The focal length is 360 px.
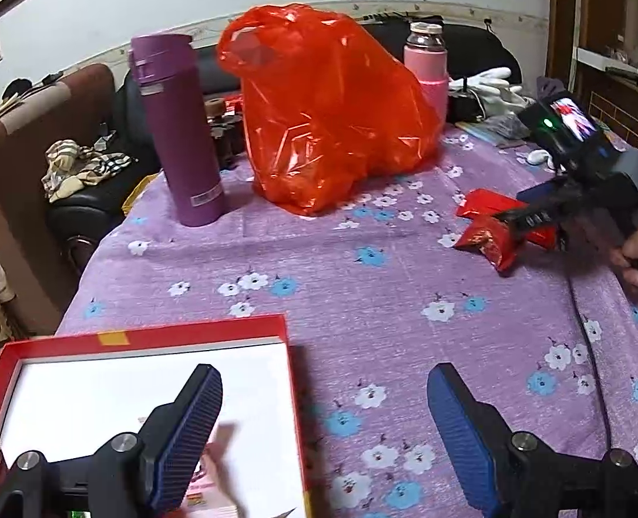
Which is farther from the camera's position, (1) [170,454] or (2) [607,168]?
(2) [607,168]

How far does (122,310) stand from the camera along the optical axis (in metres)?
0.30

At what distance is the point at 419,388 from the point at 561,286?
0.18 m

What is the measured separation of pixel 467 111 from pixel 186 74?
49.2cm

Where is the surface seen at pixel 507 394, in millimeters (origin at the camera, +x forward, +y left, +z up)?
(214, -131, -93)

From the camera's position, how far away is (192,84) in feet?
1.05

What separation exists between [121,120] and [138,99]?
14.1 centimetres

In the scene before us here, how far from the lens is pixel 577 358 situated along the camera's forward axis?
0.22 meters

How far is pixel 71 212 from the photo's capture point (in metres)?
1.07

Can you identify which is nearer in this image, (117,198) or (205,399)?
(205,399)

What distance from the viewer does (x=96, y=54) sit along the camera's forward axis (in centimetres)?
142.4

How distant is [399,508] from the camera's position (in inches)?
6.48

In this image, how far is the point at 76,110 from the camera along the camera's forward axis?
4.020 feet

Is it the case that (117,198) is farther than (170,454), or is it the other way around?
(117,198)

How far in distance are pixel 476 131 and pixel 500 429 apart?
0.58 metres

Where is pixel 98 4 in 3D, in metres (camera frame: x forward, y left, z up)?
(1.252, 1.129, 1.320)

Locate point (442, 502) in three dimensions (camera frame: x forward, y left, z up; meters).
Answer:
(0.163, -0.070, -0.138)

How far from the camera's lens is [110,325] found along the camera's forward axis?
0.933 ft

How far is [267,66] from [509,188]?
32.9 centimetres

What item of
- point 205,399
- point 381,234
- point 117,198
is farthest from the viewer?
point 117,198

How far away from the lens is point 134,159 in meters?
1.33

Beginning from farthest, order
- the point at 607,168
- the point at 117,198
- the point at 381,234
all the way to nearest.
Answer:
the point at 117,198 → the point at 381,234 → the point at 607,168

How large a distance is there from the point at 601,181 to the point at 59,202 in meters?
1.45
